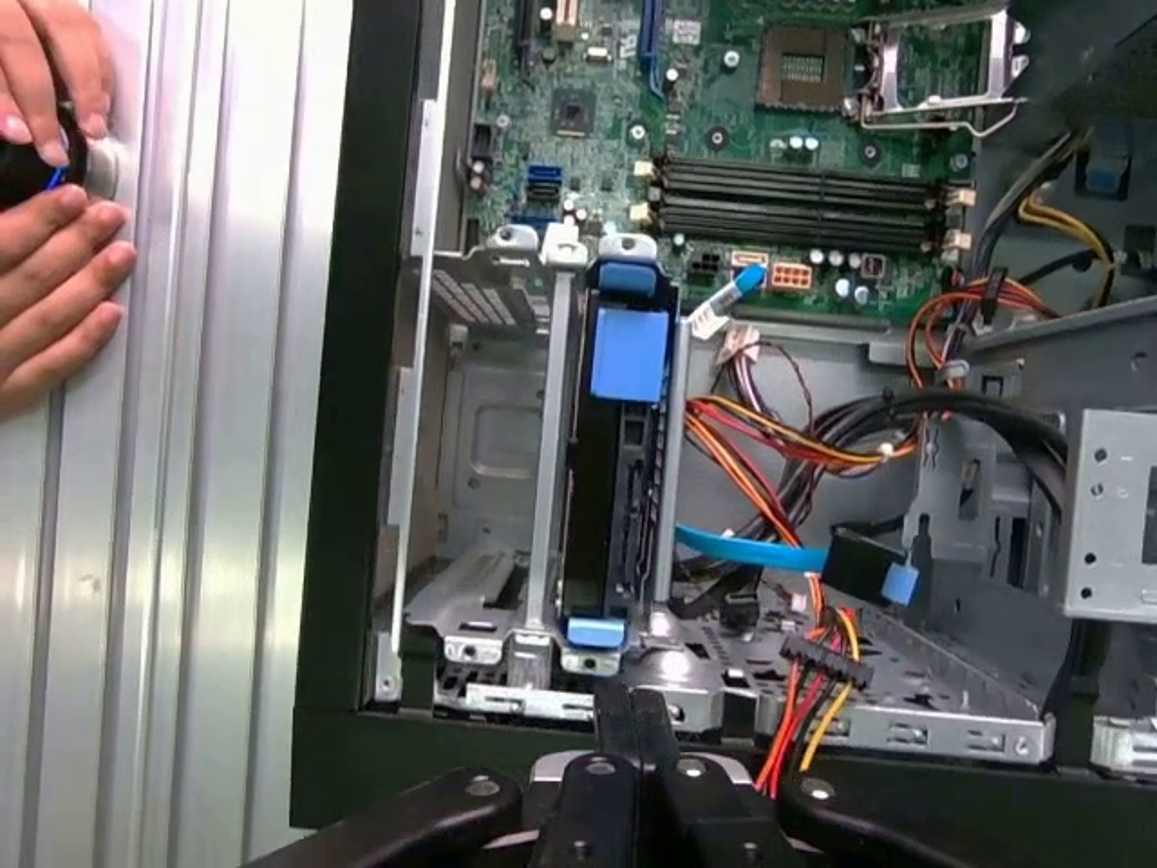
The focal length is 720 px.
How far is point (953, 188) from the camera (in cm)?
33.9
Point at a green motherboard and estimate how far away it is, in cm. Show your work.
Location: (624, 122)
Opposite edges: (467, 160), (971, 160)
Size in the image = 971 - 467 = 504 px
True size ~ 24.6 cm
Depth = focal length * true size / size in the image = 720 * 24.6 / 504 = 35.1 cm
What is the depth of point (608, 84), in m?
0.35
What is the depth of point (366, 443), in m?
0.20
